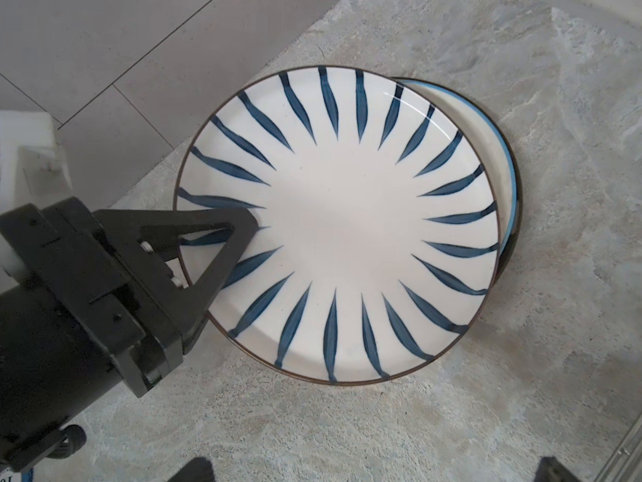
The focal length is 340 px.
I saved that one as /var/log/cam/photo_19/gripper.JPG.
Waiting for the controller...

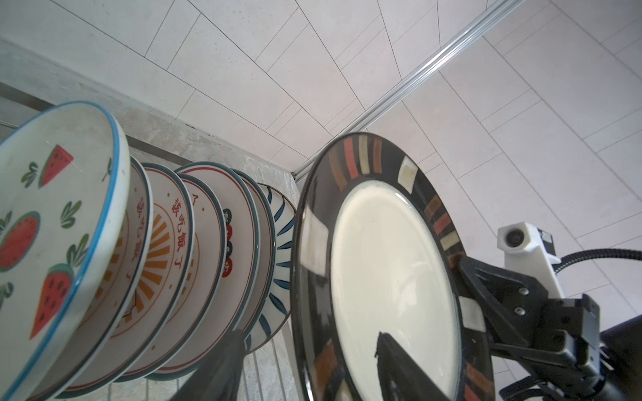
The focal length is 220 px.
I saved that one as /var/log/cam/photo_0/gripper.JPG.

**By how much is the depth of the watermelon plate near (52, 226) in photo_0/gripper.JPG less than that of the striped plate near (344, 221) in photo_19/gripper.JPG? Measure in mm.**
104

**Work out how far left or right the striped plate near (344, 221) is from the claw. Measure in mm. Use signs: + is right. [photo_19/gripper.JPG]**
-19

